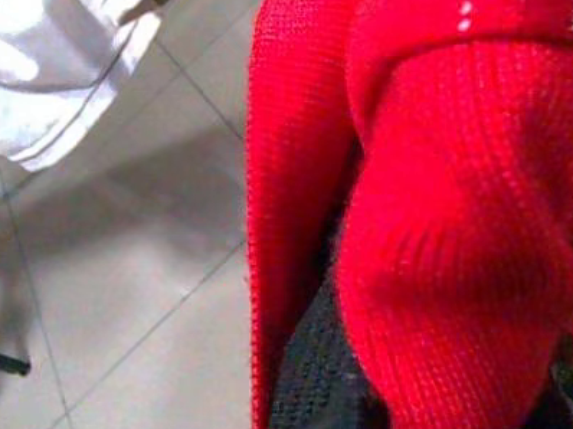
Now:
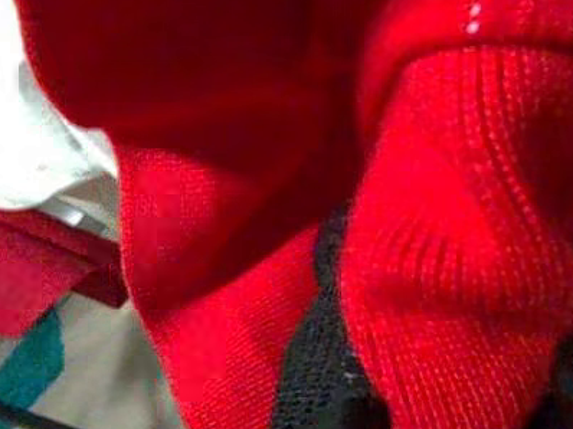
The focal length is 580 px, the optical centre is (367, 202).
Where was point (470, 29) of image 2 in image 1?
moved
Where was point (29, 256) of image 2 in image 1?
out of view
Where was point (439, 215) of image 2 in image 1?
moved
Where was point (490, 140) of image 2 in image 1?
moved
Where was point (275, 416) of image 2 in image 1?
on the gripper
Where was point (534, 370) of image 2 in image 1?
on the gripper
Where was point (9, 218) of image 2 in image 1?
out of view
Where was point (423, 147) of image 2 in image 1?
moved
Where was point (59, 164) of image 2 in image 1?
out of view
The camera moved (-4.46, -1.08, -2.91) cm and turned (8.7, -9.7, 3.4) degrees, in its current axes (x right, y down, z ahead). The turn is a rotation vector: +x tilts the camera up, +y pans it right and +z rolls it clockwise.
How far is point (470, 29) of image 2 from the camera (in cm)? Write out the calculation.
Match in image 1: it moved, so can't triangulate
Depth by eye ≈ 5.2 cm
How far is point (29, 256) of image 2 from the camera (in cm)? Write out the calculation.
Match in image 1: out of view, so can't triangulate
Depth by eye ≈ 50.1 cm
